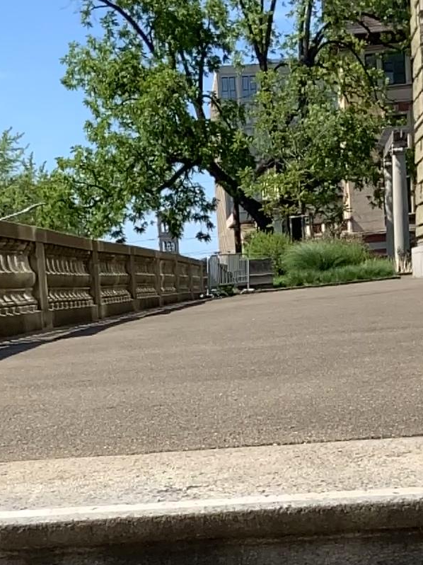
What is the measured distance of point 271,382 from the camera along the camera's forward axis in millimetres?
3186

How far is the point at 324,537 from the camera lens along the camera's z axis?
1847 millimetres

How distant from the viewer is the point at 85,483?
6.63 ft

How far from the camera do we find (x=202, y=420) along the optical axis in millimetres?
2685
